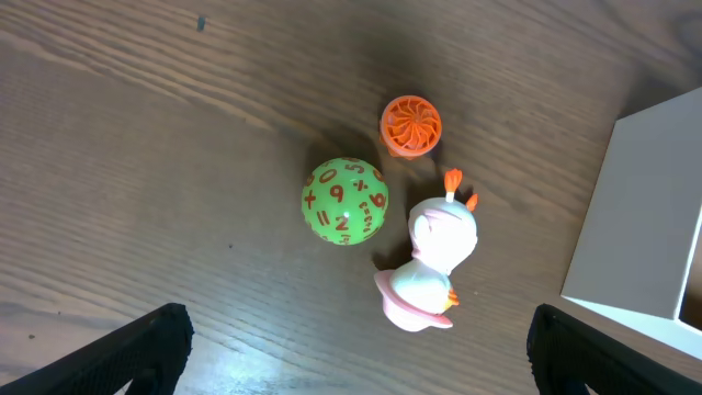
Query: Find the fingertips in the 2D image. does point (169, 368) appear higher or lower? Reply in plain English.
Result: In the 2D image, point (169, 368) appears lower than the fingertips.
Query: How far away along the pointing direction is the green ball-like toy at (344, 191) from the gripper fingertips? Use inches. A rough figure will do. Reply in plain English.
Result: About 6 inches along the axis.
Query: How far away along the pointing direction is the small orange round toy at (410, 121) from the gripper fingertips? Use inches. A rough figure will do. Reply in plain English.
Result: About 9 inches along the axis.
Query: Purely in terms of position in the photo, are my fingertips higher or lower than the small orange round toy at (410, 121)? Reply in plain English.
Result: The fingertips are lower in the photo.
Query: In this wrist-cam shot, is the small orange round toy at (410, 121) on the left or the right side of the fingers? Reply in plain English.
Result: Right!
